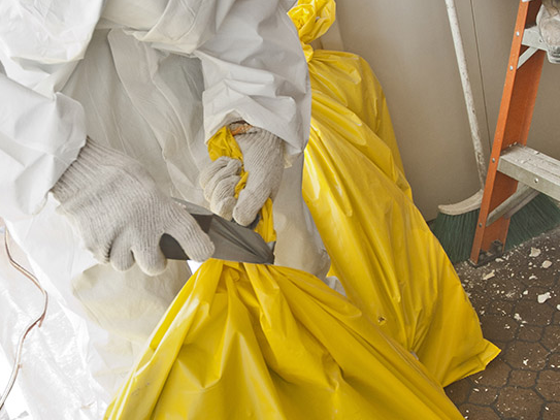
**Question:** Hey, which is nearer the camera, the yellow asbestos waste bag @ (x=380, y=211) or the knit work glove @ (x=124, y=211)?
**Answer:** the knit work glove

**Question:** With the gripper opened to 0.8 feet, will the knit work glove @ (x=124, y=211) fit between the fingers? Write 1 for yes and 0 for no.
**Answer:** 1

